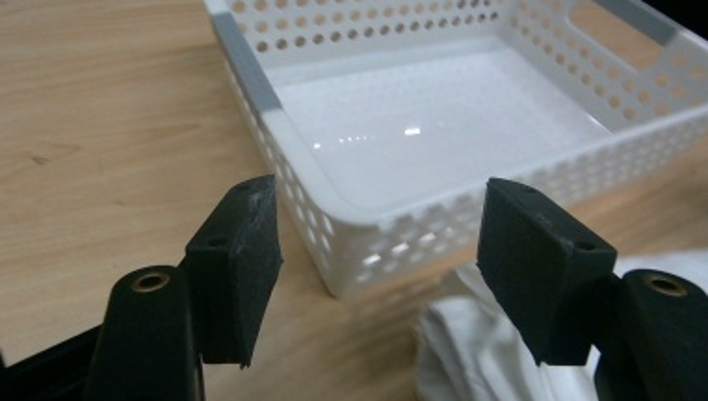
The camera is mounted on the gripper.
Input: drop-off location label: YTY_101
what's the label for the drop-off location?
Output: YTY_101
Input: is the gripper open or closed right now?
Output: it's open, with a wide gap between the two fingers.
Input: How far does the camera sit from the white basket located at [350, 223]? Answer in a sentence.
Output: The white basket located at [350, 223] sits about 13.6 cm away.
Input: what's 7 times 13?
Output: it's 91
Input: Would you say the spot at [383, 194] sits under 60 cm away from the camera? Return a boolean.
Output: true
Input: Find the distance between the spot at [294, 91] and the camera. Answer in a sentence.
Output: That's 30.1 cm.
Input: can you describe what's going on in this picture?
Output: two dark gripper fingers reach in from the bottom over a light wood-look surface. beyond them is a white plastic container with lots of holes in its sides and some grey parts on its rim, and it looks empty. some crumpled white fabric lies at the lower right.
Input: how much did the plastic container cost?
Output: can't tell that from a photo.
